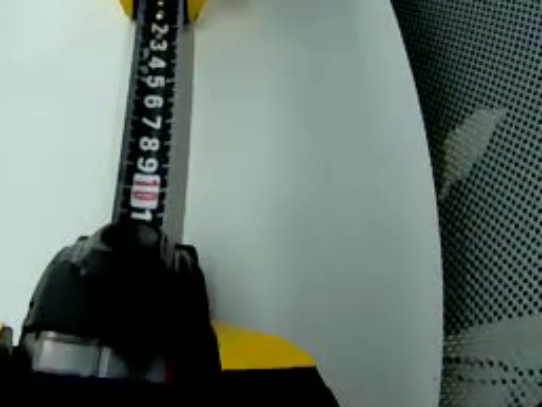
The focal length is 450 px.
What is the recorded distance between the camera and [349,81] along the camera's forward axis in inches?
9.16

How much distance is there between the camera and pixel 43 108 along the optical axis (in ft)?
0.620

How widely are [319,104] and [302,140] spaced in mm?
23

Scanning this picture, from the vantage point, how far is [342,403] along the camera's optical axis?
185 mm

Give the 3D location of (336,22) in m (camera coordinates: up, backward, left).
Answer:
(0.101, -0.244, -0.043)

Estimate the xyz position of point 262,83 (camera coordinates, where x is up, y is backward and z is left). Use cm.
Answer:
(6.0, -22.0, 0.3)

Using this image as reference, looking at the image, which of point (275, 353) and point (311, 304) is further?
point (311, 304)

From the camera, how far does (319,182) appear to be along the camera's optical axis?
211 mm

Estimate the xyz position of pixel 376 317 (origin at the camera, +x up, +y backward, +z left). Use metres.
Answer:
(-0.052, -0.199, -0.051)

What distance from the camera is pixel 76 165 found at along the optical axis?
186 millimetres

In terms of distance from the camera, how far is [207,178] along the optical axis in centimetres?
19.9

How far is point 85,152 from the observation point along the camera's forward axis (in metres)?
0.188

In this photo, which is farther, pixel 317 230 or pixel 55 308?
pixel 317 230

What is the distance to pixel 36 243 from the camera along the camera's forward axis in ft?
0.561

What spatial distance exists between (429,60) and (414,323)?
6.43 inches

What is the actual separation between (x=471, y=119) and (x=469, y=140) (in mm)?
12

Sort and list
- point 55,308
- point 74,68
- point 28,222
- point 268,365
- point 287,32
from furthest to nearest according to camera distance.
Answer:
point 287,32 > point 74,68 > point 28,222 > point 268,365 > point 55,308

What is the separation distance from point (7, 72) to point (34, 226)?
0.086 m

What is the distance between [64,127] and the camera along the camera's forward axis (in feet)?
0.620

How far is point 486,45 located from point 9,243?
0.277m

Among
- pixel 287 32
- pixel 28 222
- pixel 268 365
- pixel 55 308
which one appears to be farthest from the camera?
pixel 287 32

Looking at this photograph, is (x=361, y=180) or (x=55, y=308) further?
(x=361, y=180)

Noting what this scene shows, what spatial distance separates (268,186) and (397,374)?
109 millimetres
